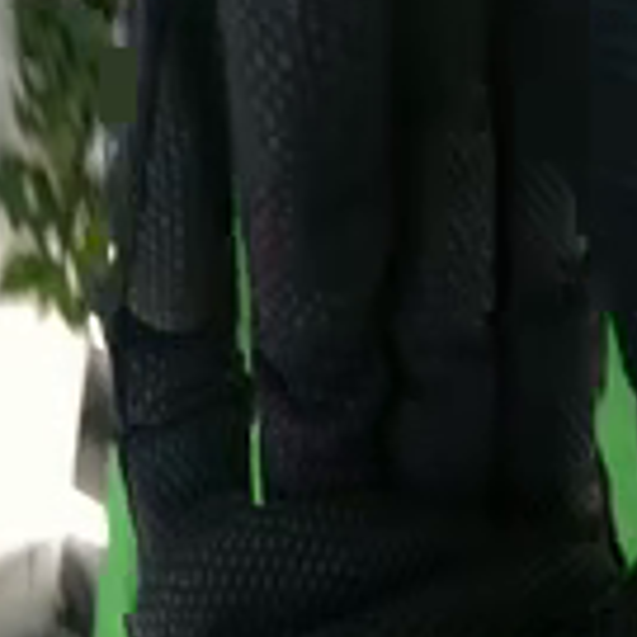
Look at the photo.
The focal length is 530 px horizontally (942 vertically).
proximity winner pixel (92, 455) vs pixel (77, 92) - Pixel (77, 92)
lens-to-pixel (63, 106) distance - 2.80 metres
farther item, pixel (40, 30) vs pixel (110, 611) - Pixel (40, 30)
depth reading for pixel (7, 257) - 2.83 metres
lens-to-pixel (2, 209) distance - 2.81 metres
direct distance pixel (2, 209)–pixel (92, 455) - 1.33 metres
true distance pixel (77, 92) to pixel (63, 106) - 0.08 metres
